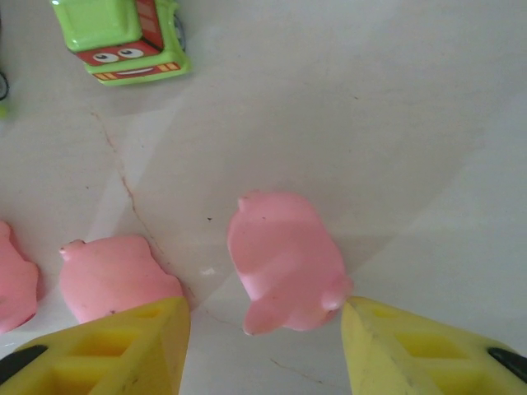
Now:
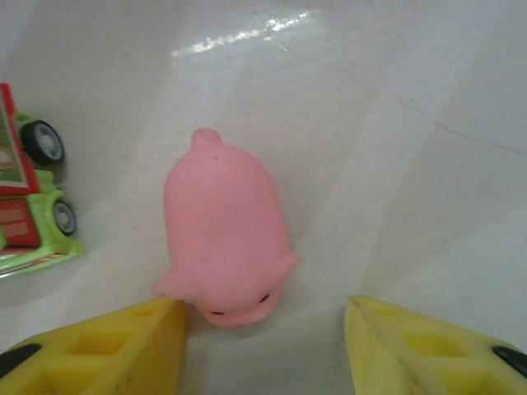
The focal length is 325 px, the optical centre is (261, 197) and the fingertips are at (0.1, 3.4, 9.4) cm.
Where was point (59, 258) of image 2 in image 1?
[172, 72]
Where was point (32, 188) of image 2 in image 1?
out of view
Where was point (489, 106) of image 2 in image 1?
out of view
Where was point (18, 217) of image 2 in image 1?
[149, 14]
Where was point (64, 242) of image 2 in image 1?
[180, 54]
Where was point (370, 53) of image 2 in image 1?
out of view
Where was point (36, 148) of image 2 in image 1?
out of view
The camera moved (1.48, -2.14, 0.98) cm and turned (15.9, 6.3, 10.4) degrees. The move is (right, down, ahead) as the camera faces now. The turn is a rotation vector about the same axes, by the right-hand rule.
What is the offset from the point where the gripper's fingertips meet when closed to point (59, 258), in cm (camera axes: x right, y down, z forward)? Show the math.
Match in image 1: (172, 72)
Lens distortion: small
Without the rotation = (172, 72) rotated by (-15.9, -6.3, -10.4) degrees = (126, 185)
Shift in y = 185 - 258 = -73 px
Pixels from centre = 185 - 197 = -12 px
Depth = (focal length × move down - pixels from centre × move ahead) / shift = (325 × (-2.14) - (-12) × 0.98) / (-73) = (-695.5 - (-11.76)) / (-73) = -683.74 / (-73) = 9.4 cm
Right of the camera = (x - centre x) × depth / focal length = (59 - 261) × 9.4 / 325 = -5.8 cm
Down from the camera = (y - centre y) × depth / focal length = (258 - 197) × 9.4 / 325 = 1.8 cm
Offset = (right, down, depth) - fingertips = (-5.8, 1.8, 9.4) - (0.1, 3.4, 9.4) = (-5.9, -1.6, 0.0) cm
Between the fingers? no
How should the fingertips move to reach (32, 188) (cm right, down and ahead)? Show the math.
Match in image 1: out of view, so can't triangulate
Estimated depth ≈ 8.3 cm
Right of the camera = (x - centre x) × depth / focal length = (32 - 261) × 8.3 / 325 = -5.8 cm
Down from the camera = (y - centre y) × depth / focal length = (188 - 197) × 8.3 / 325 = -0.2 cm
Offset = (right, down, depth) - fingertips = (-5.8, -0.2, 8.3) - (0.1, 3.4, 9.4) = (-5.9, -3.6, -1.1) cm
Between the fingers? no
